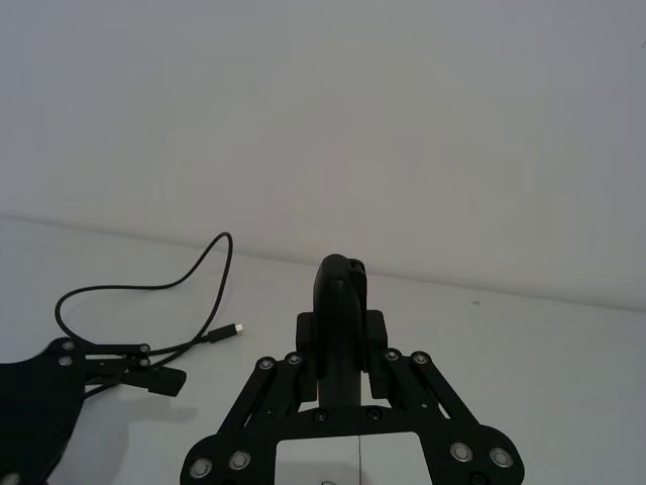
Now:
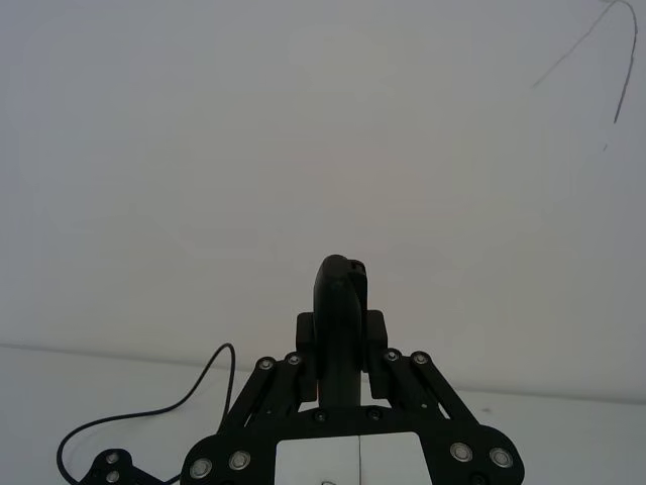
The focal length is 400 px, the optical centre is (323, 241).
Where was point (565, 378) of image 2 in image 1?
[552, 287]
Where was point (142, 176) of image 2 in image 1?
[147, 41]
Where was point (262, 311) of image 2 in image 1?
[264, 199]
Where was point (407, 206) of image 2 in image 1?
[424, 96]
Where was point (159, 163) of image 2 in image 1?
[166, 27]
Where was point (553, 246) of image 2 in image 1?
[566, 151]
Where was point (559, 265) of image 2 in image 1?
[568, 172]
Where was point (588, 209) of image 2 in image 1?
[609, 114]
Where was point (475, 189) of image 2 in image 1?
[497, 82]
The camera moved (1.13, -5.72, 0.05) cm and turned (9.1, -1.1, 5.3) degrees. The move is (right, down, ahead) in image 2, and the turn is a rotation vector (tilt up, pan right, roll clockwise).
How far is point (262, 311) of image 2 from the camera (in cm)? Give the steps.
Same point in image 1: (264, 199)
Lens distortion: small
Without the rotation = (264, 199) rotated by (-9.1, 1.1, -5.3) degrees = (271, 268)
Shift in y = 268 − 311 = -43 px
Pixels from centre = 268 − 241 = 27 px
Depth = (focal length × move down − pixels from centre × move ahead) ÷ shift = (400 × (-5.72) − 27 × 0.05) ÷ (-43) = (-2288 − 1.35) ÷ (-43) = -2289.35 ÷ (-43) = 53.2 cm
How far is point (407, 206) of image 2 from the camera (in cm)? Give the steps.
Same point in image 1: (424, 96)
Lens distortion: small
Without the rotation = (424, 96) rotated by (-9.1, 1.1, -5.3) degrees = (417, 155)
Shift in y = 155 − 206 = -51 px
Pixels from centre = 155 − 241 = -86 px
Depth = (focal length × move down − pixels from centre × move ahead) ÷ shift = (400 × (-5.72) − (-86) × 0.05) ÷ (-51) = (-2288 − (-4.3)) ÷ (-51) = -2283.7 ÷ (-51) = 44.8 cm
